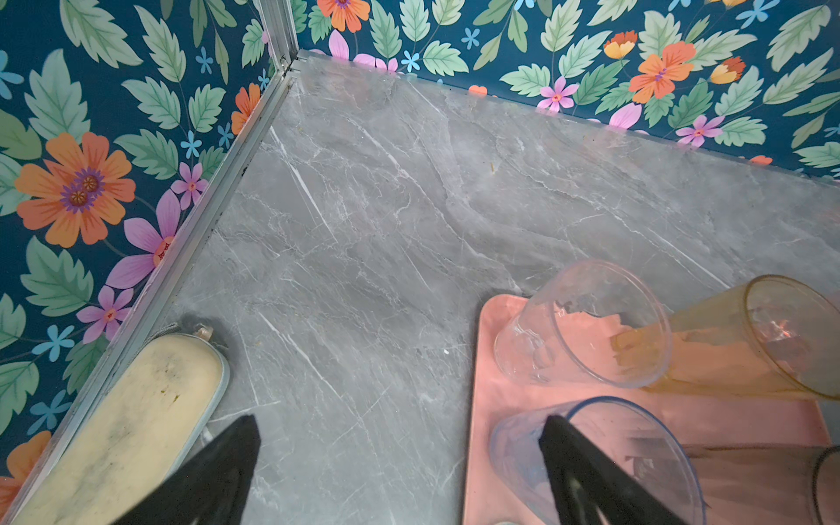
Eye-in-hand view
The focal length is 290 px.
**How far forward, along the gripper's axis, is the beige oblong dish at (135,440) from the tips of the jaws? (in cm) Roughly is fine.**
Around 8 centimetres to go.

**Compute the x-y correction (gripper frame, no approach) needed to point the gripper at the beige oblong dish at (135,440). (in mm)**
Go 206 millimetres to the left and 126 millimetres down.

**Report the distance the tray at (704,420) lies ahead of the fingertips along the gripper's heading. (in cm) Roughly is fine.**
15 centimetres.

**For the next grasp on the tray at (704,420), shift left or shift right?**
I'm going with right.

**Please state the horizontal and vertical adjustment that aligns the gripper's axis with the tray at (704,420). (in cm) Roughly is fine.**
The alignment correction needed for the tray at (704,420) in gripper coordinates is 32 centimetres to the right and 19 centimetres down.

